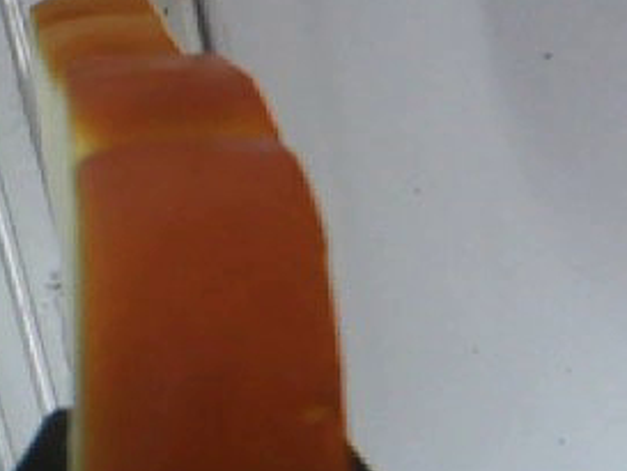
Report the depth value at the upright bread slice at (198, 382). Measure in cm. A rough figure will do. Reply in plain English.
The z-distance from the camera to the upright bread slice at (198, 382) is 7 cm.
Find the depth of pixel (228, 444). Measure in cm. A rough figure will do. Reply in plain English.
From the viewpoint of this photo, pixel (228, 444) is 7 cm away.
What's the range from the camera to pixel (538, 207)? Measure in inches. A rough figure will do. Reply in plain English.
Pixel (538, 207) sits 8 in from the camera.
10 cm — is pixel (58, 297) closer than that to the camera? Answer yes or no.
No
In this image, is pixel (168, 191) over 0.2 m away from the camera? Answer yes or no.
No
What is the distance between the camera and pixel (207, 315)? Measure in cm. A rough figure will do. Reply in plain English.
The estimated depth of pixel (207, 315) from the camera is 8 cm.
